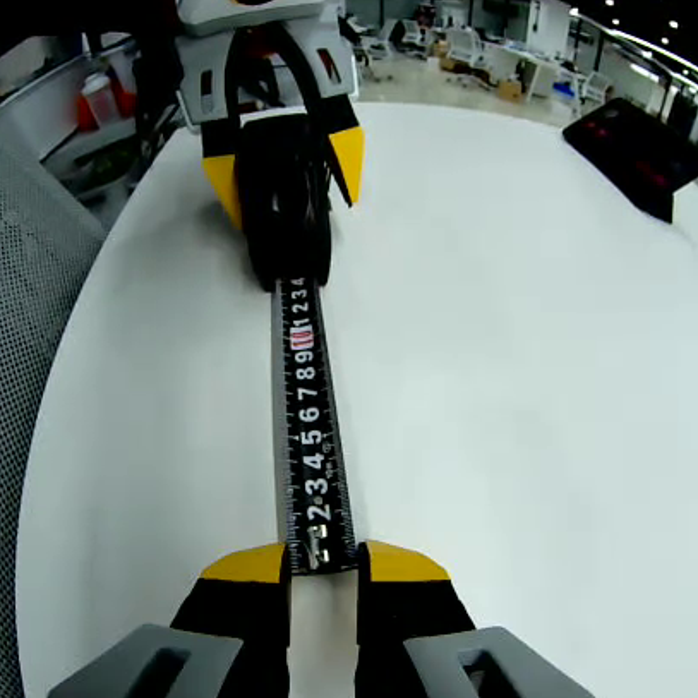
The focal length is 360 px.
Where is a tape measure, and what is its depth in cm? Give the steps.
Position in the image: (314, 477)
Opposite edges: (278, 430), (337, 421)
Size in pixels = sqrt((337 - 278)**2 + (430 - 421)**2) = 60 px
True size ~ 2.4 cm
Depth = focal length * true size / size in pixels = 360 * 2.4 / 60 = 14.4 cm
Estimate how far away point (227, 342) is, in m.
0.178
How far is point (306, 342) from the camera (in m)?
0.170
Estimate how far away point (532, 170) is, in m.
0.288
